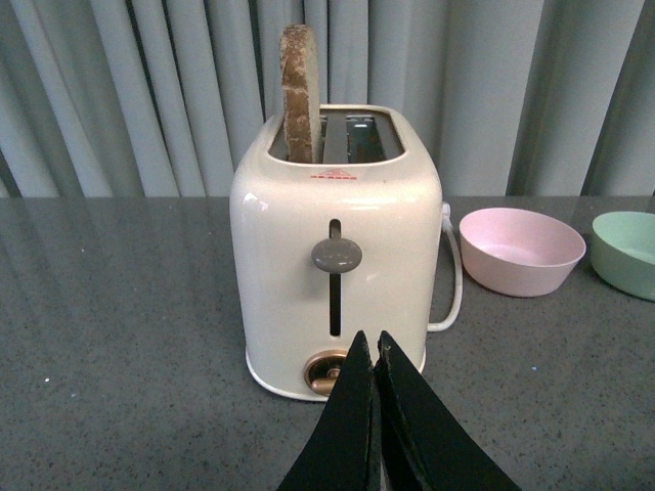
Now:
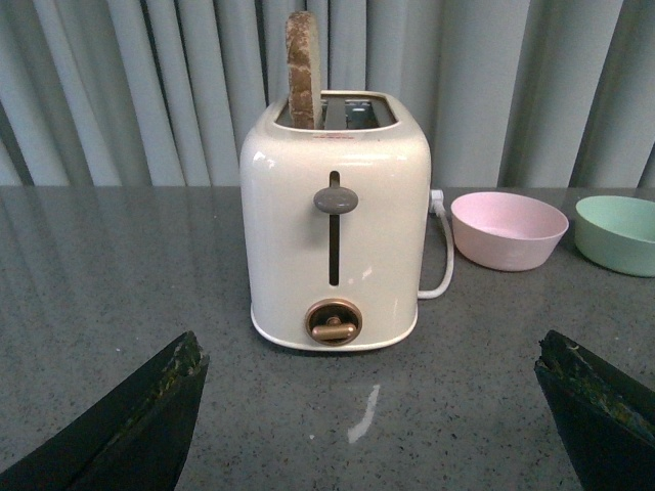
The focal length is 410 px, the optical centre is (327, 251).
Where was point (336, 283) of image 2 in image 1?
[337, 334]
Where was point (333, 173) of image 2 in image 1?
[333, 221]
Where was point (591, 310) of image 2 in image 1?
[611, 343]
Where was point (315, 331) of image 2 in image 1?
[315, 385]
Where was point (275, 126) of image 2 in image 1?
[269, 158]
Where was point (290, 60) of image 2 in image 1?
[285, 82]
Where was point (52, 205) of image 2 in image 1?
[39, 219]
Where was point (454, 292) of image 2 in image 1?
[464, 322]
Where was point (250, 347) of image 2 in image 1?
[245, 392]
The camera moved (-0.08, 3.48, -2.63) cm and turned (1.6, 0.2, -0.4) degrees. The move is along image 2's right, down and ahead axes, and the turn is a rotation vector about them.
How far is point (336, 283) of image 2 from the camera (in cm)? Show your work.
Same point in image 1: (337, 334)
Lens distortion: small
With the camera's turn undone = (337, 334) rotated by (-1.6, -0.2, 0.4) degrees = (335, 346)
Disparity in y = 346 - 283 = 63 px
Pixels from centre = 346 - 251 = 95 px
Depth = (focal length * move down - pixels from centre * move ahead) / disparity = (410 * 3.48 - 95 * (-2.63)) / 63 = (1426.8 - (-249.85)) / 63 = 1676.65 / 63 = 26.6 cm
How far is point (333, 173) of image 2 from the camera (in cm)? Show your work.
Same point in image 1: (333, 221)
Lens distortion: small
With the camera's turn undone = (333, 221) rotated by (-1.6, -0.2, 0.4) degrees = (332, 233)
Disparity in y = 233 - 173 = 60 px
Pixels from centre = 233 - 251 = -18 px
Depth = (focal length * move down - pixels from centre * move ahead) / disparity = (410 * 3.48 - (-18) * (-2.63)) / 60 = (1426.8 - 47.34) / 60 = 1379.46 / 60 = 23.0 cm
